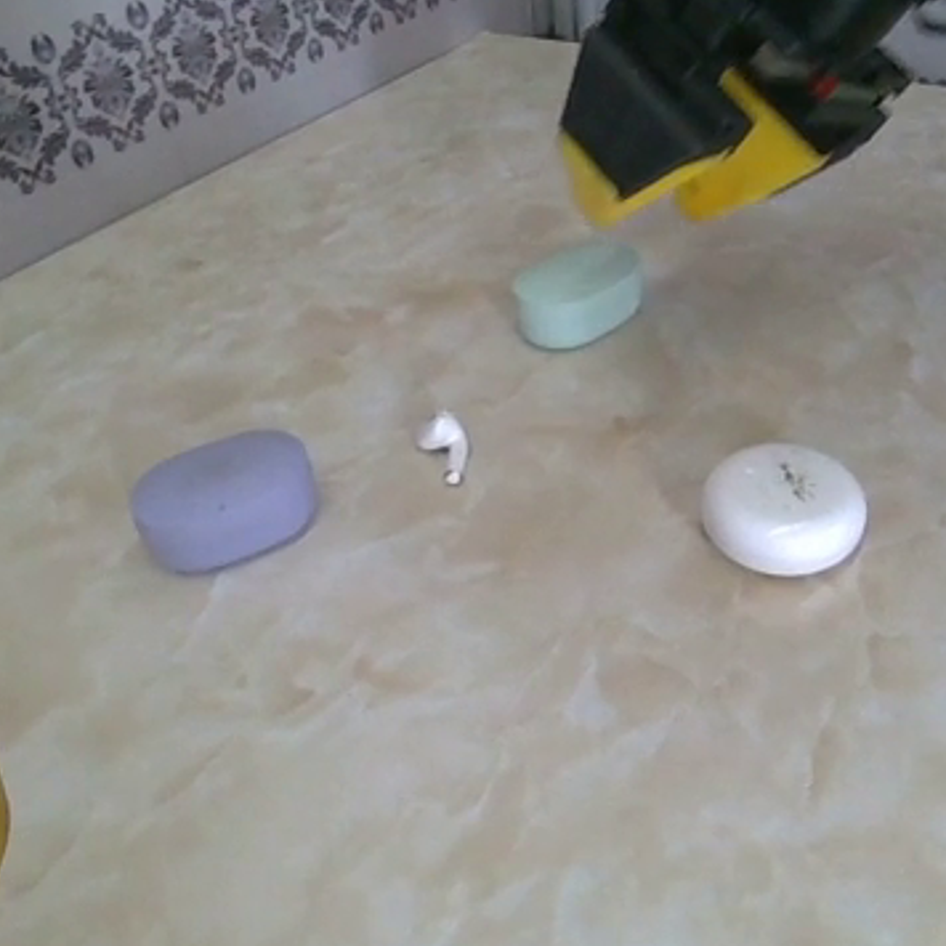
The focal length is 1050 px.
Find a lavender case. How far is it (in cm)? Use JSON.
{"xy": [221, 503], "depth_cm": 33.2}
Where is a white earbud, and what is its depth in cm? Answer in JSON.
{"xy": [439, 437], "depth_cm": 38.0}
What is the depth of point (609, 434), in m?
0.382
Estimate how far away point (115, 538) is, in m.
0.362
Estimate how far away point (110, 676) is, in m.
0.310
